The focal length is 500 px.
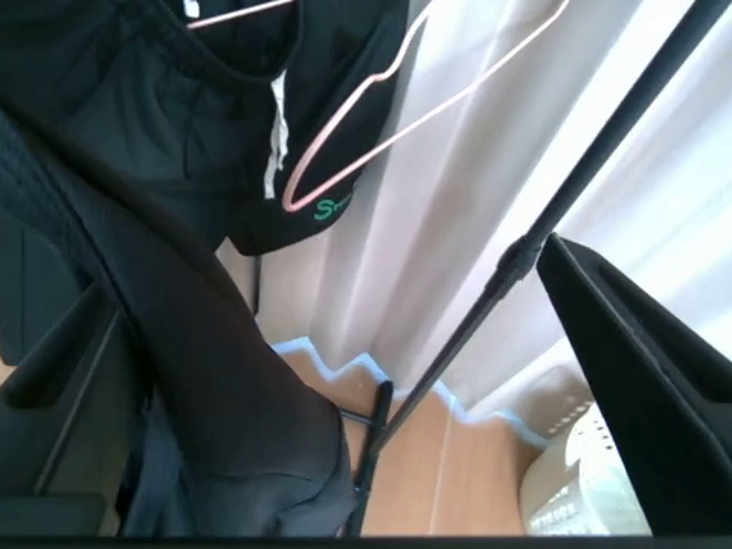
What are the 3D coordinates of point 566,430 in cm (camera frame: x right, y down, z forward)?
(44.1, 34.6, 113.4)

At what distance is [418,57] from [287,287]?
0.632 m

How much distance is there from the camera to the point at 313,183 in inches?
25.80

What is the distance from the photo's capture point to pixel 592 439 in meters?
1.213

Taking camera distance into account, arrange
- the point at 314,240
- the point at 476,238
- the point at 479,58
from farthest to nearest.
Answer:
the point at 314,240
the point at 476,238
the point at 479,58

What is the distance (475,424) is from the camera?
51.89 inches

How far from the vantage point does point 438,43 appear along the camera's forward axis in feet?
1.901

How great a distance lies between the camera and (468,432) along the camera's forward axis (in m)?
1.300

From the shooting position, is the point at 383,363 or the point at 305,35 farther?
the point at 383,363

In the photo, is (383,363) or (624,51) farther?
(383,363)

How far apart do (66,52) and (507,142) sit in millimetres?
524

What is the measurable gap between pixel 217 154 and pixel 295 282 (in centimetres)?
63.3

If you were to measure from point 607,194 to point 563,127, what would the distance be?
188 mm

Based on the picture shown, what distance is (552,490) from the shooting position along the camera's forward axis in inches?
41.34

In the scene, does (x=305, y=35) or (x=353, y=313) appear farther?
(x=353, y=313)

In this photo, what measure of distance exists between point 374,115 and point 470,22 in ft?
0.491

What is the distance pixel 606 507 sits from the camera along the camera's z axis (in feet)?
3.951

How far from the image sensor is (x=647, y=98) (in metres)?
0.386

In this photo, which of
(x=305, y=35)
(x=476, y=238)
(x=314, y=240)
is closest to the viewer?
(x=305, y=35)

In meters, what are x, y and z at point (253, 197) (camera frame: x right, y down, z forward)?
(-0.136, -0.093, 0.586)

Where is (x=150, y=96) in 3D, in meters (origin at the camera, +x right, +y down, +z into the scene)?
(-0.192, -0.158, 0.422)

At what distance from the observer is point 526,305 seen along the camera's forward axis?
3.170ft

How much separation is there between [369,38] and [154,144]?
26.1 centimetres
